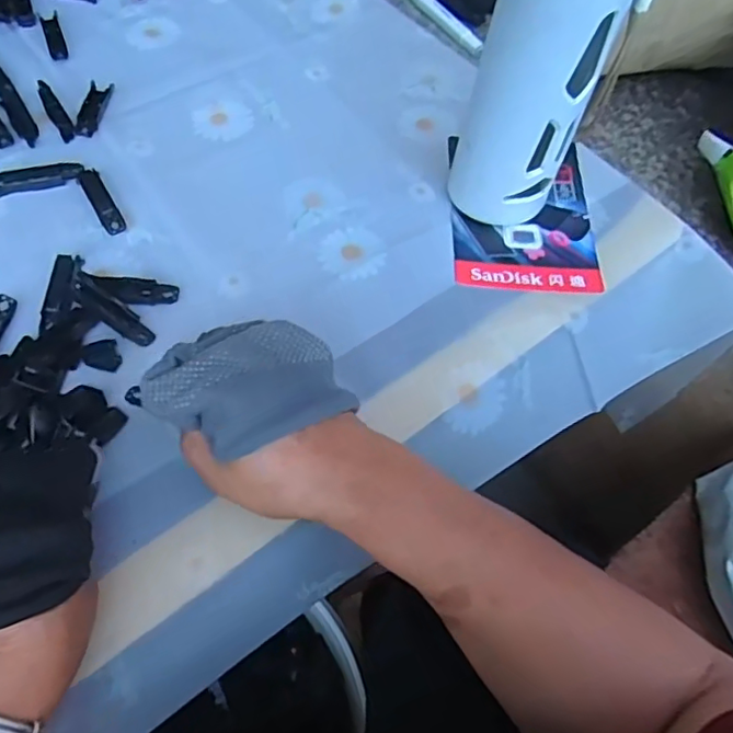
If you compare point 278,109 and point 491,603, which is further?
point 278,109

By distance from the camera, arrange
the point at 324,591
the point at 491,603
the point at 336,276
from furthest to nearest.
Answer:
the point at 336,276 > the point at 324,591 > the point at 491,603

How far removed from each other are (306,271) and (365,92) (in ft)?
0.649

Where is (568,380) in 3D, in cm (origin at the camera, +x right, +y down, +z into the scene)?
(13.3, 0.9, 44.3)

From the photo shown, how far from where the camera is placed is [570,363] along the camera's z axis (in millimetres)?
443

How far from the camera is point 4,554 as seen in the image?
257 millimetres

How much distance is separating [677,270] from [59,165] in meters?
0.458

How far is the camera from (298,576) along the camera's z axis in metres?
0.363

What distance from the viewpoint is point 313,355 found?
0.352 meters

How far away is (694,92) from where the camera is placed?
2.421 ft

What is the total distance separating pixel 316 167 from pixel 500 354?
207 mm

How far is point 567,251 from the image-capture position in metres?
0.467

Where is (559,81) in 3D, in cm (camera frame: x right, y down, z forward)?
(11.0, -16.4, 37.8)

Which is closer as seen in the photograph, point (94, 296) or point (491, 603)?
point (491, 603)

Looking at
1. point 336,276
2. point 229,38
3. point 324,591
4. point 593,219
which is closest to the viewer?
point 324,591

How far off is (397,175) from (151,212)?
18.8 centimetres

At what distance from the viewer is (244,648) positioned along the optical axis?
1.187ft

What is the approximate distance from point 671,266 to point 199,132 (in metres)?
0.367

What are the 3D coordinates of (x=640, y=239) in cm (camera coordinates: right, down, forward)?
(19.4, -9.1, 47.7)

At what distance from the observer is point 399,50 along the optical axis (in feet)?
1.872

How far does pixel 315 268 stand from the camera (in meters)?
0.440

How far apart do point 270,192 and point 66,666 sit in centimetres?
33.8

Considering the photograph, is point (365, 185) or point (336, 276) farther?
point (365, 185)
